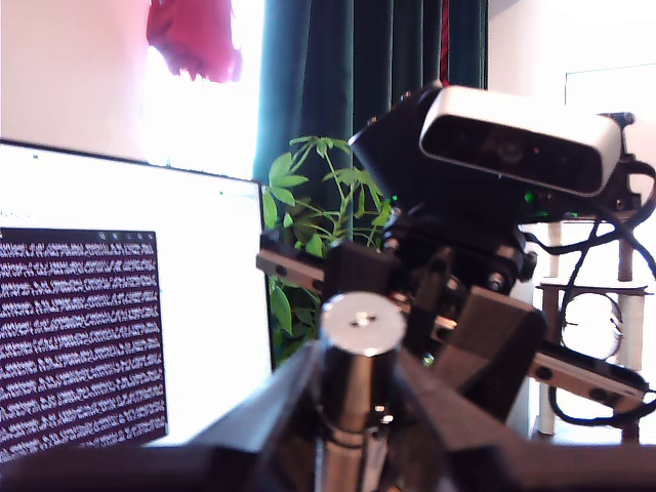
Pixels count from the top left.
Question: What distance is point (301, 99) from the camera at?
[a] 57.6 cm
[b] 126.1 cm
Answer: b

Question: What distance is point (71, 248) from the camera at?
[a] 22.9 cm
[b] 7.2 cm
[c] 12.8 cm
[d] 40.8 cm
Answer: d

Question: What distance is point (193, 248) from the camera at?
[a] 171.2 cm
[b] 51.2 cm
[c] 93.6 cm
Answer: b

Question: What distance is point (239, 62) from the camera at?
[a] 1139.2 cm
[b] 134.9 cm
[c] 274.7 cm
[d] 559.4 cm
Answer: b

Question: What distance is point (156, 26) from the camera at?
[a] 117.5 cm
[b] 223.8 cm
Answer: a

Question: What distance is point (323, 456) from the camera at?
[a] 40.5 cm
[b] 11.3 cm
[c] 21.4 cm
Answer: b

